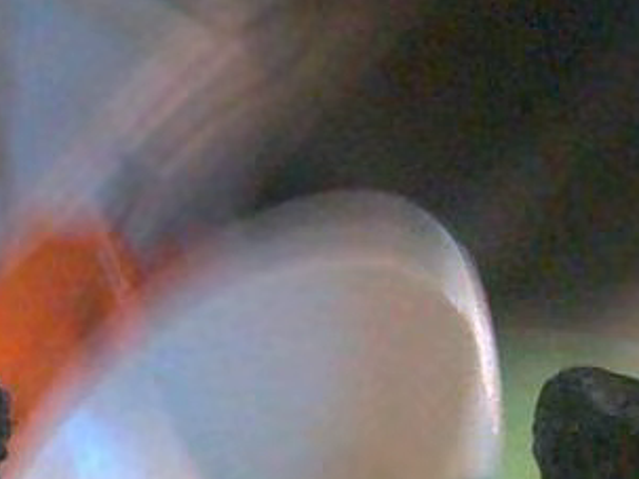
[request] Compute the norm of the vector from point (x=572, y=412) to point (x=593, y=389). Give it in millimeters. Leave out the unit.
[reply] 4
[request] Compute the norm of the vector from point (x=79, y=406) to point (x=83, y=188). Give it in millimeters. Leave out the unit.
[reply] 333
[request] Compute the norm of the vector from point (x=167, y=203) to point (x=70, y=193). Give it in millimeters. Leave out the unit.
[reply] 69
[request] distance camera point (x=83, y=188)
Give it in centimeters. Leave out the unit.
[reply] 56.4
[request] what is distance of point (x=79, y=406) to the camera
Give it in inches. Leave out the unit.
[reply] 10.0
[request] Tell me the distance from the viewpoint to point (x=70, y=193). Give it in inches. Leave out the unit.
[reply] 22.1
